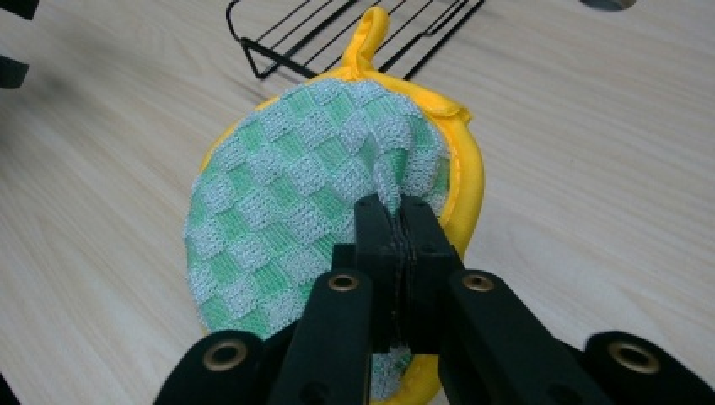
[INFO] the round pot holder at [311, 193] camera depth (inches): 4.9
[INFO] the spot at pixel [510, 54]/the spot at pixel [682, 130] farther from lens: spot at pixel [510, 54]
[INFO] additional distance the spot at pixel [440, 80] beyond the spot at pixel [392, 178] (inches): 7.6
[INFO] the spot at pixel [295, 54] observed depth (inches): 13.0
[INFO] distant one of the spot at pixel [257, 179], the spot at pixel [682, 152]: spot at pixel [682, 152]
[INFO] d(the spot at pixel [295, 54], the spot at pixel [510, 54]) (inches): 7.3
